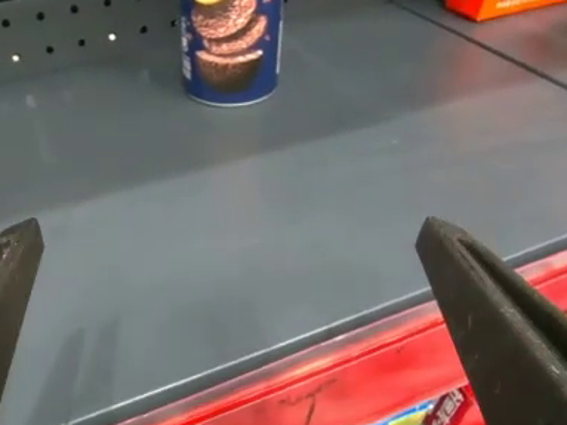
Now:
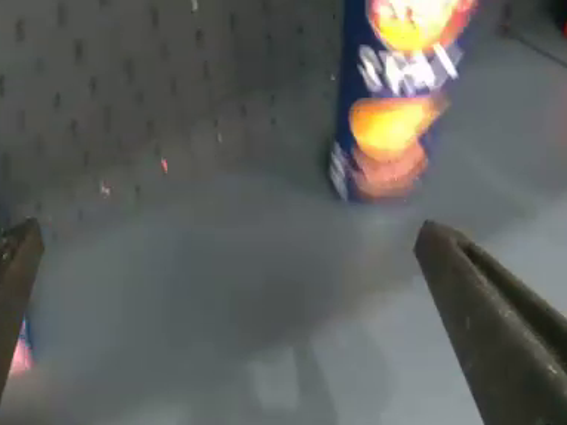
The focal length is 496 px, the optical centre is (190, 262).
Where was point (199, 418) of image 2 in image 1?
out of view
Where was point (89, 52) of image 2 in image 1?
out of view
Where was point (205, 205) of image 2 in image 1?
[45, 90]
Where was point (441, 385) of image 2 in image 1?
[235, 244]
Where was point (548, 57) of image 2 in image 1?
[424, 19]
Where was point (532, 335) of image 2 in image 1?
on the gripper
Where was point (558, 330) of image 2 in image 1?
on the gripper
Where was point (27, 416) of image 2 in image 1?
out of view
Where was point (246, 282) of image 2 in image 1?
[58, 148]
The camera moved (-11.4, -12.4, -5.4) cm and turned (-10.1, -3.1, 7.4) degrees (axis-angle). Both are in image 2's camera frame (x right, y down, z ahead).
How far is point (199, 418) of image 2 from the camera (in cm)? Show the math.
Same point in image 1: out of view, so can't triangulate
Estimated depth ~ 29.6 cm
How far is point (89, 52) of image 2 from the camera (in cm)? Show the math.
Same point in image 1: out of view, so can't triangulate
Estimated depth ~ 28.6 cm
